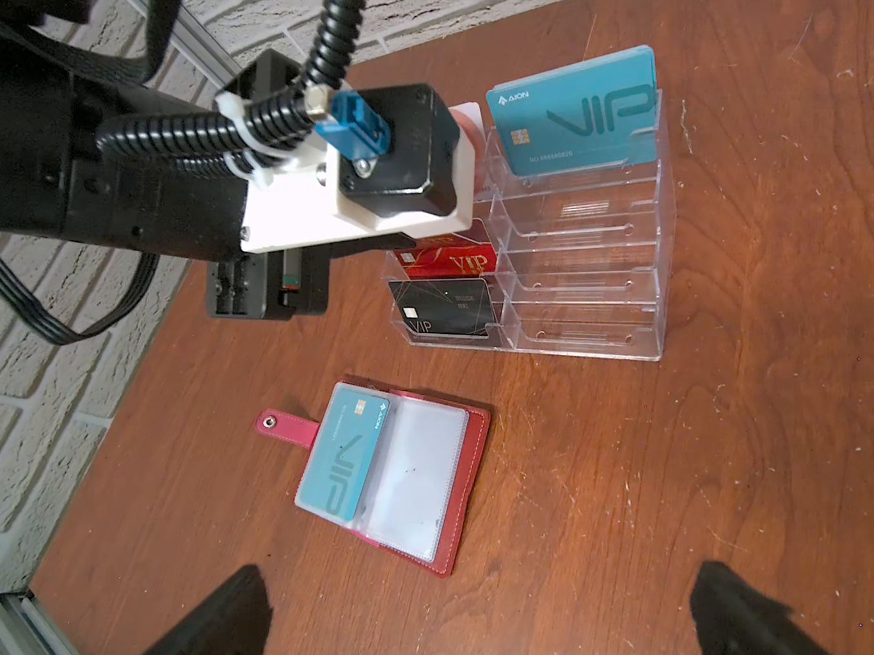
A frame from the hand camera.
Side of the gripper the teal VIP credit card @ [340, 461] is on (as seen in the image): left
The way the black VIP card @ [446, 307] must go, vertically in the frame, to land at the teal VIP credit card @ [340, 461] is down.
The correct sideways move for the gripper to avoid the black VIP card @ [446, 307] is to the right.
